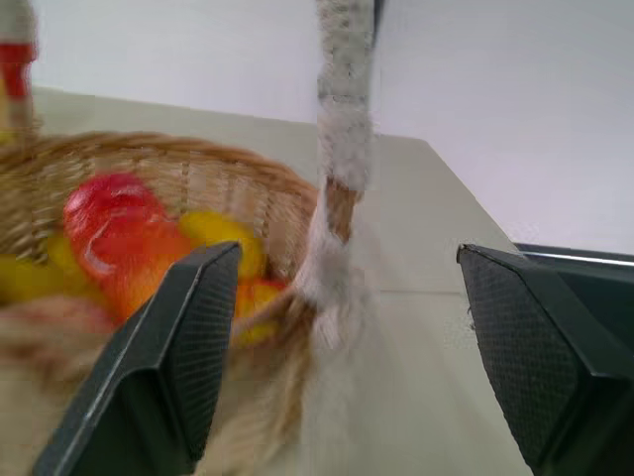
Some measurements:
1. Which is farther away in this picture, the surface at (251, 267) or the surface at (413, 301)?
surface at (413, 301)
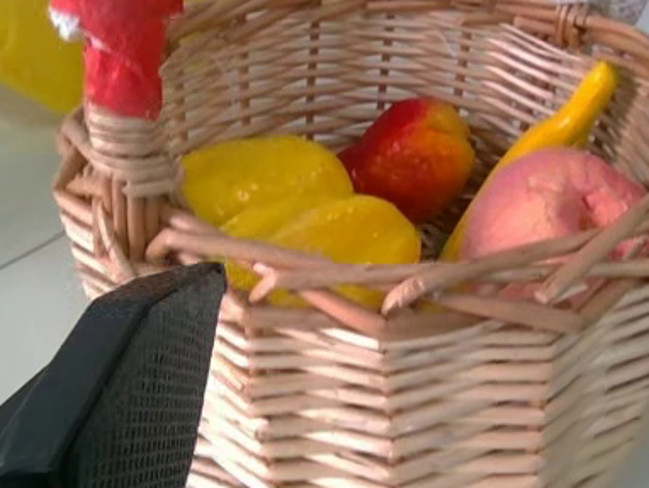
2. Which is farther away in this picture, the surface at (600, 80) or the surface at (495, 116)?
surface at (495, 116)
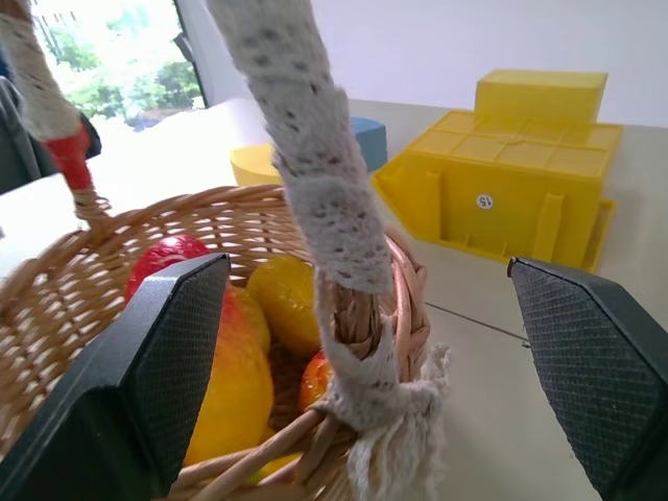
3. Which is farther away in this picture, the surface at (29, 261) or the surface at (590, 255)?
surface at (590, 255)
